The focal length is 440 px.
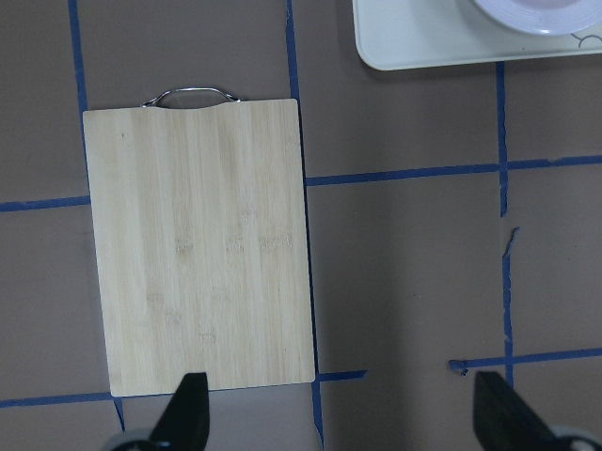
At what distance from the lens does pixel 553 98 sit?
508 mm

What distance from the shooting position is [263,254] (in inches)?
20.02

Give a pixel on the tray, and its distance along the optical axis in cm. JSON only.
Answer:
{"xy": [413, 42], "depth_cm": 49.7}

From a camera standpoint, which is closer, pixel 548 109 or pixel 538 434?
pixel 538 434

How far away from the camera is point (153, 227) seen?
50.2 cm

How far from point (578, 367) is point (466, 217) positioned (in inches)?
9.47

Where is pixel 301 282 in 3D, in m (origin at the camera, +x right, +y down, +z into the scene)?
(-0.004, 0.068, 0.513)

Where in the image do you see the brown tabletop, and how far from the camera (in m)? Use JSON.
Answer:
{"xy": [403, 272], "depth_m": 0.522}

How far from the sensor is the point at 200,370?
1.696ft

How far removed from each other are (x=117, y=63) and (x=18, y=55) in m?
0.11

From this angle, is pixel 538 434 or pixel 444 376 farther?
pixel 444 376

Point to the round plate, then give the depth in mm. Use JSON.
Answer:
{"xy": [535, 14], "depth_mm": 499}

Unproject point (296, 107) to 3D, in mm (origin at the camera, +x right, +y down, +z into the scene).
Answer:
(-10, -134, 498)

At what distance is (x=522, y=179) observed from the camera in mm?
514

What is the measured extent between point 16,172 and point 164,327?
245 millimetres

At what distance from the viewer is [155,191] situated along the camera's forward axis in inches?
19.63

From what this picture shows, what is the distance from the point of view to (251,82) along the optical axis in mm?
497

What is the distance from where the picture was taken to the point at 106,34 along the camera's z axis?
48.7cm

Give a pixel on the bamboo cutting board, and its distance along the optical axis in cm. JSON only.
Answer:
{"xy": [198, 245], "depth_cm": 50.5}

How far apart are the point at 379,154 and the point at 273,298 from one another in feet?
0.69
